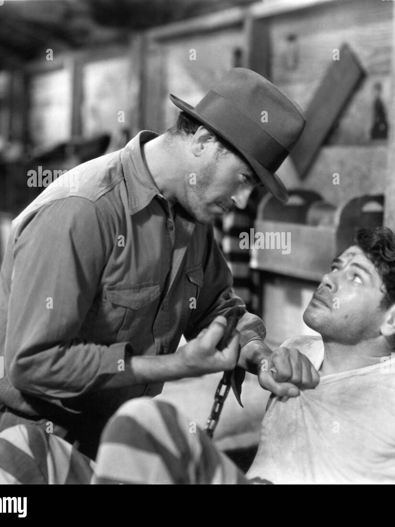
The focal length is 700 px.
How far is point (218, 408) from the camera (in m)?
2.545
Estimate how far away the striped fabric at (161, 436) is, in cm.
172.3
